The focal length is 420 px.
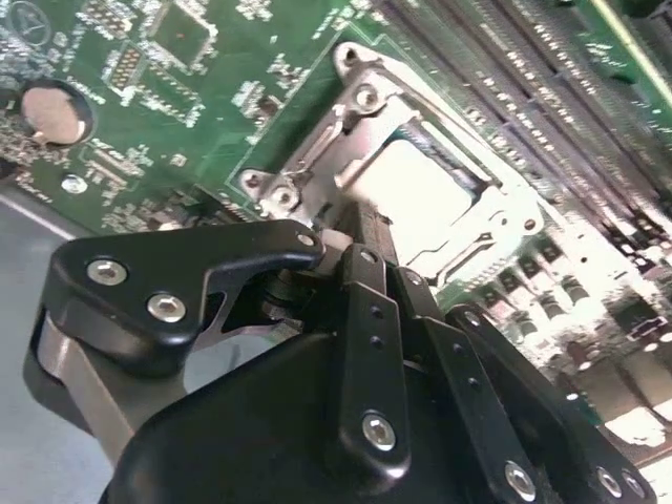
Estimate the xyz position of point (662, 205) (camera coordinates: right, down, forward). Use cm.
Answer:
(12.4, -1.7, 15.6)

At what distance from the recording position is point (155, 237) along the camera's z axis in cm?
8.5

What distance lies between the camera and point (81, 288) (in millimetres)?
66

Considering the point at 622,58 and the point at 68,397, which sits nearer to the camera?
the point at 68,397

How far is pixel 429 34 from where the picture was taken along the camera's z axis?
0.130 meters

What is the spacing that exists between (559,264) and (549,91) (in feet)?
0.228

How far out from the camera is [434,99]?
5.55 inches

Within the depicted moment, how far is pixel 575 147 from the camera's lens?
0.484 feet

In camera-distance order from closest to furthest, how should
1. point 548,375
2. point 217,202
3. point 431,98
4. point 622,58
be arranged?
point 622,58 → point 431,98 → point 217,202 → point 548,375

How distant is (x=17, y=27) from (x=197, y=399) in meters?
0.145

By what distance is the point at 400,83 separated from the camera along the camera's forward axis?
13.7 cm

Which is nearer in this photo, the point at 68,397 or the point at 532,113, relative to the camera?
the point at 68,397

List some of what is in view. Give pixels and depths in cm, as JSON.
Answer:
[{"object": "coin battery", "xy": [53, 112], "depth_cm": 14.2}, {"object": "motherboard socket", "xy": [357, 99], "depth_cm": 13.7}, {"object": "cpu", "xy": [422, 191], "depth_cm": 15.2}]

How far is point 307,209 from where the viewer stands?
0.159 m

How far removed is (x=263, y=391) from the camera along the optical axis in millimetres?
69

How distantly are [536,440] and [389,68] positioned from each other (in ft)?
0.375

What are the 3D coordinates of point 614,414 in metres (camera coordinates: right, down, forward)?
(0.127, 0.075, 0.187)

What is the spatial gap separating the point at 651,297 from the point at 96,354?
21.6 cm
